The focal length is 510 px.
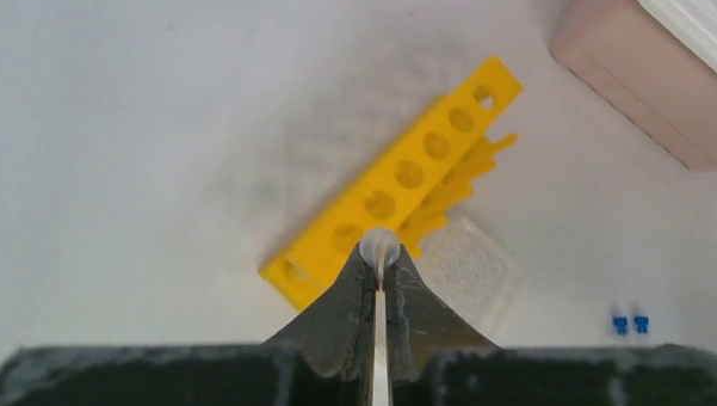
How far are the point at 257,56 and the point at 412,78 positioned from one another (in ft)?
0.469

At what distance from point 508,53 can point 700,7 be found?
175 mm

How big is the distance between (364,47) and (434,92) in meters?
0.079

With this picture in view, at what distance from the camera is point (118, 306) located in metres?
0.356

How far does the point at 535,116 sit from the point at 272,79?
270 millimetres

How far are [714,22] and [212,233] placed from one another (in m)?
0.445

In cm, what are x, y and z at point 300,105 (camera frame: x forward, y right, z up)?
(43.3, -4.8, 8.2)

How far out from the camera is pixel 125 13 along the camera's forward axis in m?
0.400

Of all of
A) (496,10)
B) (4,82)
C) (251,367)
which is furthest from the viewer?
(496,10)

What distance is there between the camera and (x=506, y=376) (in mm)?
32

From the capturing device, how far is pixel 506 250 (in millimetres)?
471

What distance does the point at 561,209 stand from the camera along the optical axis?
1.653 ft

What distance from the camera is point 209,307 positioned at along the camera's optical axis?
1.230ft

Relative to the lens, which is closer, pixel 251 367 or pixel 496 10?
pixel 251 367

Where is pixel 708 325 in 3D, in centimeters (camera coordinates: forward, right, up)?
(53.8, 38.2, -13.4)

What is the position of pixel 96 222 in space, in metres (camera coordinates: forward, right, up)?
(0.362, -0.180, -0.013)

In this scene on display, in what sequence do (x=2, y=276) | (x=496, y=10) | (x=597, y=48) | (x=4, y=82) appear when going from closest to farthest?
(x=2, y=276) → (x=4, y=82) → (x=597, y=48) → (x=496, y=10)

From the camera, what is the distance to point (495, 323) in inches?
17.68

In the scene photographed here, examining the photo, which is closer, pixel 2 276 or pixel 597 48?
pixel 2 276

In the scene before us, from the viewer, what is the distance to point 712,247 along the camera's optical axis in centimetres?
56.7

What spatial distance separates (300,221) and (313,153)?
0.059m

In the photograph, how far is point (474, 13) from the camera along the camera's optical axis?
1.713ft

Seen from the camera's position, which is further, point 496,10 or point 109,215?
point 496,10
